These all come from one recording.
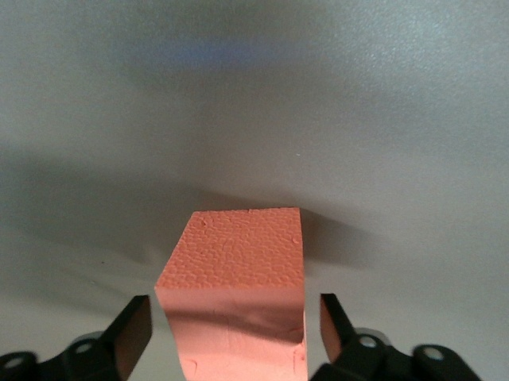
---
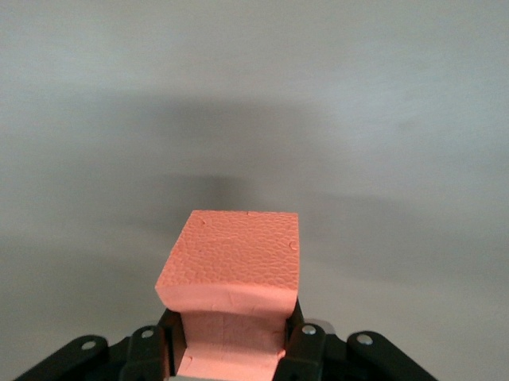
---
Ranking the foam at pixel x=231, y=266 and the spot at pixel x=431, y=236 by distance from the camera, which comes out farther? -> The spot at pixel x=431, y=236, I'd say.
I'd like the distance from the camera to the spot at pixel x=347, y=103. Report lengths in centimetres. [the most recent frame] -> Approximately 26.2 centimetres.
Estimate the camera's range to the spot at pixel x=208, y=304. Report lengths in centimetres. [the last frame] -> Around 12.7 centimetres.
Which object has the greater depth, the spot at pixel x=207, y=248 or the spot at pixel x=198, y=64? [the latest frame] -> The spot at pixel x=198, y=64 is further.
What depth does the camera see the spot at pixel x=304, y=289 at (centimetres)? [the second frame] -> 31.1 centimetres.
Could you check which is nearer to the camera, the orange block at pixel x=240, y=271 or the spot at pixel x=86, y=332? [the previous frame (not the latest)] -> That's the orange block at pixel x=240, y=271.
